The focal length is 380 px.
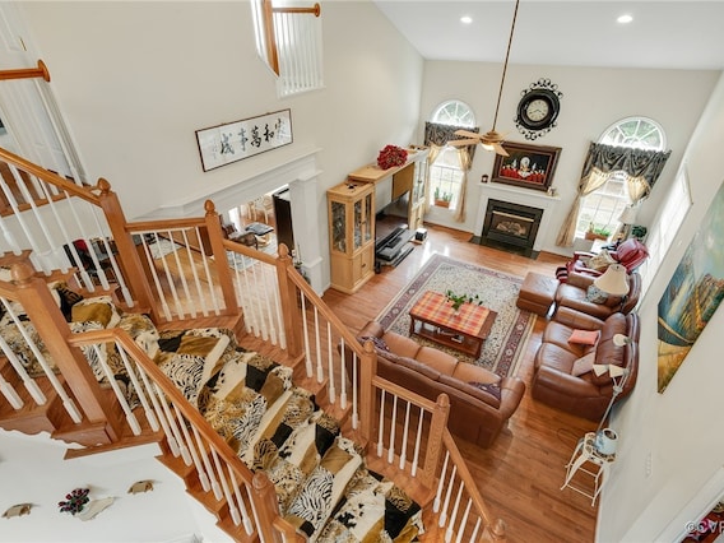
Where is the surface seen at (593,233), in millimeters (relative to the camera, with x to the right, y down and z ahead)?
(4442, -724, 7449)

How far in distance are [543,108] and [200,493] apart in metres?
7.58

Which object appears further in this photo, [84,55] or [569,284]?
[569,284]

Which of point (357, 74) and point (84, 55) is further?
point (357, 74)

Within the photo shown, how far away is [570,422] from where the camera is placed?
176 inches

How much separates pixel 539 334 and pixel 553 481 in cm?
239

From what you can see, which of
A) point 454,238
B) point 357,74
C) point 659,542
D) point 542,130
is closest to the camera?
point 659,542

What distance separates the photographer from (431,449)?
2575 millimetres

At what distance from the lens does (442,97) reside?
25.4ft

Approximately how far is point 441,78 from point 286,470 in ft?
24.6

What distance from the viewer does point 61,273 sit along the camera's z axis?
264 cm

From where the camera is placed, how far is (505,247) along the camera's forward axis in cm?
812

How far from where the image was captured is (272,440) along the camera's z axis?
2.64 metres

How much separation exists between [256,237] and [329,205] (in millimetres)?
2954

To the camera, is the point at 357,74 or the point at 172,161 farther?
the point at 357,74

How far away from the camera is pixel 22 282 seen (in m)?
1.56

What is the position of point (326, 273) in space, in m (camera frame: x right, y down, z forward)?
(-0.60, 0.03, 6.59)

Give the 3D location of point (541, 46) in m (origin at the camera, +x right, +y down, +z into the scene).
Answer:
(2.77, -3.48, 5.99)

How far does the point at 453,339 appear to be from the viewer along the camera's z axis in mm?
5491

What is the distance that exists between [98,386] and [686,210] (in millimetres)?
5813

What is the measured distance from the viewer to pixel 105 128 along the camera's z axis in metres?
2.97

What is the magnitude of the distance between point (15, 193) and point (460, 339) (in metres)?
5.04

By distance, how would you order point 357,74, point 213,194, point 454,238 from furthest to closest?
point 454,238, point 357,74, point 213,194
